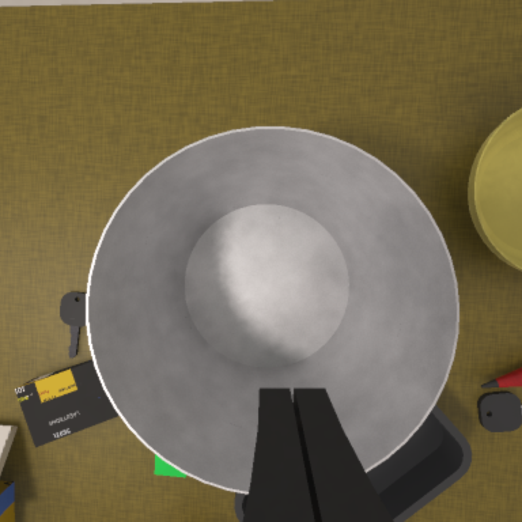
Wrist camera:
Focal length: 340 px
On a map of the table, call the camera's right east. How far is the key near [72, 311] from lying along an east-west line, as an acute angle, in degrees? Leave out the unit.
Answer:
82
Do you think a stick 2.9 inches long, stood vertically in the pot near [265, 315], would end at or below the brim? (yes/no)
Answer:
Yes.
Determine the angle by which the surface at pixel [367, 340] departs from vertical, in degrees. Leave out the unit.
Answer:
13
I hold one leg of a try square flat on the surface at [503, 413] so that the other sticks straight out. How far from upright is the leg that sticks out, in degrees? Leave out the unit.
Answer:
0
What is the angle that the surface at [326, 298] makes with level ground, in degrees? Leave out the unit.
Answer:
0
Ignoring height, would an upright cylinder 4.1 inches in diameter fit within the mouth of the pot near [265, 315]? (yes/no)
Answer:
Yes.
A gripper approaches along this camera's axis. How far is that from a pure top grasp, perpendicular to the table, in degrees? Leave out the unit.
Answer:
2
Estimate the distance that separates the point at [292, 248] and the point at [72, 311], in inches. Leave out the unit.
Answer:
6.9
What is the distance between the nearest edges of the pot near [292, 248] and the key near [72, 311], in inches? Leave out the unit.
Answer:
2.7
